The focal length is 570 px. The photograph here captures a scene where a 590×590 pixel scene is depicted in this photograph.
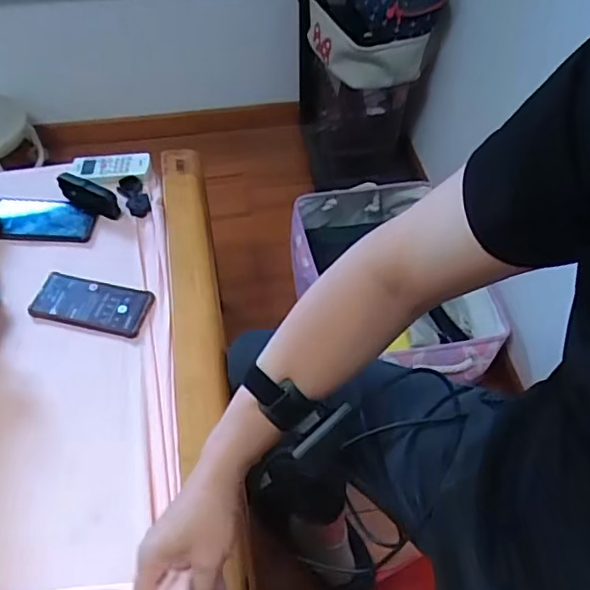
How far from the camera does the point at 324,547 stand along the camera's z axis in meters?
0.930

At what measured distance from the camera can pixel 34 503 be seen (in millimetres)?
666

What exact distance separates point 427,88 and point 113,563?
4.206ft

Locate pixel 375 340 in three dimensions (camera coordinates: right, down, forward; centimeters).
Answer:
(6.7, 3.8, 47.3)

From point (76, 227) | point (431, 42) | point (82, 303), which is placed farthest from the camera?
point (431, 42)

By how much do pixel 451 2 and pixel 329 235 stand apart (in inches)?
24.07

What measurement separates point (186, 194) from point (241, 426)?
1.921 ft

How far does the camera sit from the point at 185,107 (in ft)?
7.363

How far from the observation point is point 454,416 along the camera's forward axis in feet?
1.976

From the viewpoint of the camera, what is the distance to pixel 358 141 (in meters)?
1.611

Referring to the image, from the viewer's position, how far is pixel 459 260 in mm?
425

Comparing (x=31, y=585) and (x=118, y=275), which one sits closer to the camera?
(x=31, y=585)

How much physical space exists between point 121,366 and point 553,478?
22.75 inches

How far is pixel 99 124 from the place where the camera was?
175.0cm

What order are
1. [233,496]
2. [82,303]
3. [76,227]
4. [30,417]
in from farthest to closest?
1. [76,227]
2. [82,303]
3. [30,417]
4. [233,496]

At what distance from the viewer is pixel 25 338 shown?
2.603ft

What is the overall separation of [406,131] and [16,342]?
1.192 meters

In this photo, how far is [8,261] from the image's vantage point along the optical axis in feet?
2.859

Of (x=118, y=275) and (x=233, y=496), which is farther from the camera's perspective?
(x=118, y=275)

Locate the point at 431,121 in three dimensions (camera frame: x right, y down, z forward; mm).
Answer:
(374, -476, 1561)

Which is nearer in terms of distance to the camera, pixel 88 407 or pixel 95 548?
pixel 95 548

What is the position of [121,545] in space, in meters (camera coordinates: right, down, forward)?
(-0.198, 0.287, 0.652)

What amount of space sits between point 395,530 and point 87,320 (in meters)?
0.498
